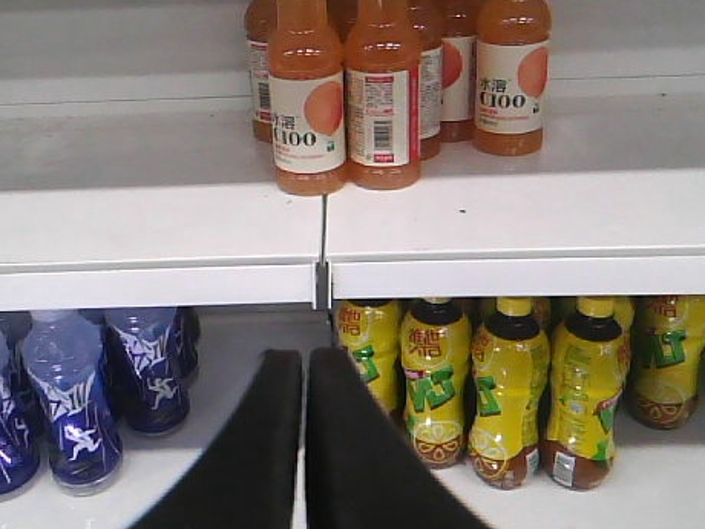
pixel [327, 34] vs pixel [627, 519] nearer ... Pixel [327, 34].
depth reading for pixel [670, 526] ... 718 mm.
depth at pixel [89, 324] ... 703 mm.
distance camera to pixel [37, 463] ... 771 mm.
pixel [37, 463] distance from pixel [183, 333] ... 196 mm.
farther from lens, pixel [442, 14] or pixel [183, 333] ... Pixel [183, 333].
